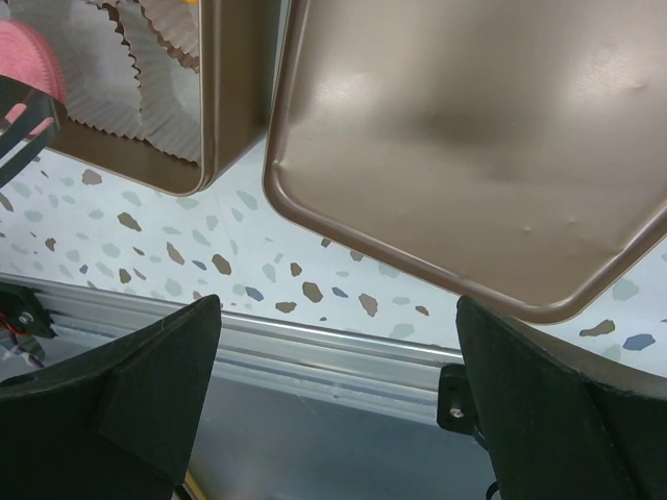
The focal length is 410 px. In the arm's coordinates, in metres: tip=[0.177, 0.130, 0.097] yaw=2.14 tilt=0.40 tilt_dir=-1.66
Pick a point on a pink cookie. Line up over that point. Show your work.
Pink cookie: at (28, 61)
Where the gripper would land: (394, 193)
Error right in the image ≈ -0.149 m
Error up in the image ≈ 0.067 m
Image right, in the arm's axes = (cos(yaw), sin(yaw)) = (cos(2.14), sin(2.14)) = (-0.539, 0.842)
Image up, in the arm's axes = (-sin(yaw), cos(yaw)) = (-0.842, -0.539)
Move = error right × image right + error up × image up = -0.149 × (-0.539, 0.842) + 0.067 × (-0.842, -0.539) = (0.024, -0.162) m
New position = tip + move = (0.177, 0.130) + (0.024, -0.162) = (0.201, -0.032) m
Length of the move = √(0.024² + (-0.162)²) = 0.164 m
Lined up to begin with (within 0.02 m)? 0.164 ≥ 0.02, so no
